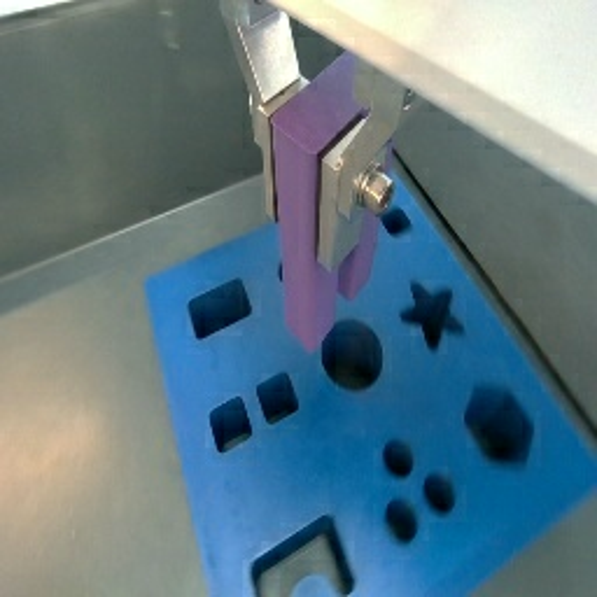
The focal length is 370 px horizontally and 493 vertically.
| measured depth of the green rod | no green rod visible |
| peg position in the image | (311, 215) |
